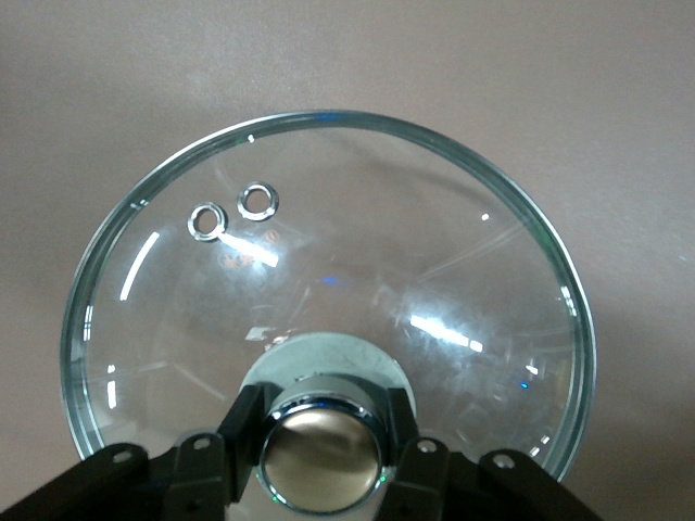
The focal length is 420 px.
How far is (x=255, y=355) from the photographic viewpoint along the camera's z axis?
26.1cm

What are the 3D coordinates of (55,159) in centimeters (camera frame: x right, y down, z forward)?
(-19.4, -7.0, 27.4)

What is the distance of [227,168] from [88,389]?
12.3cm

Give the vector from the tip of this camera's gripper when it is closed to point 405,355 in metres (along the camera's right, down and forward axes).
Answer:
(0.043, -0.008, 0.088)

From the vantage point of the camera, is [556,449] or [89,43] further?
[89,43]

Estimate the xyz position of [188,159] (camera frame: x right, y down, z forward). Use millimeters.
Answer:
(-66, -43, 171)

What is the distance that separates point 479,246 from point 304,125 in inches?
5.12

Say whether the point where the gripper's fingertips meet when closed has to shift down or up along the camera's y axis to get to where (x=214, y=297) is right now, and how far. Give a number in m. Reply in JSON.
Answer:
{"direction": "up", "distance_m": 0.044}

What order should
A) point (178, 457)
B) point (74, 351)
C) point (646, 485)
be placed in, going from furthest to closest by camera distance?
point (646, 485) → point (74, 351) → point (178, 457)

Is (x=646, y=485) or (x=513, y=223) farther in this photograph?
(x=646, y=485)

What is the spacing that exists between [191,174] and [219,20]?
0.373ft

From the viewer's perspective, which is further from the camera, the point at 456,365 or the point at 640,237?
the point at 640,237

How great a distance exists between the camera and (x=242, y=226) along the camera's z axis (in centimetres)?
22.7

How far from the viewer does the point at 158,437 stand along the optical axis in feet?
0.744

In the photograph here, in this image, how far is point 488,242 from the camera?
249mm

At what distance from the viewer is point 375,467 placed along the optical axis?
130 mm

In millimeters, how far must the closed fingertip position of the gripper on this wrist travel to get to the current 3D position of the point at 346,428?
38

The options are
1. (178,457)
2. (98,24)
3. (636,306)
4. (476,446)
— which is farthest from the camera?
(636,306)

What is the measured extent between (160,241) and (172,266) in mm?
15

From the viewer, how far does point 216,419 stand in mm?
249

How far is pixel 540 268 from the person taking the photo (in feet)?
0.785

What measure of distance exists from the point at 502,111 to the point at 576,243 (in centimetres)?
9.7

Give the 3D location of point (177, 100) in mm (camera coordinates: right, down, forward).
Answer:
(-109, -103, 262)

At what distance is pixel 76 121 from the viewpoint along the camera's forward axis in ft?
0.878

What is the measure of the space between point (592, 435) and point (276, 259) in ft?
0.838

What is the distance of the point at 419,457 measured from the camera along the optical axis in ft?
0.363

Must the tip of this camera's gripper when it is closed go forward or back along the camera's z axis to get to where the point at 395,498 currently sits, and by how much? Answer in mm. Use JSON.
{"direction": "back", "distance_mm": 77}
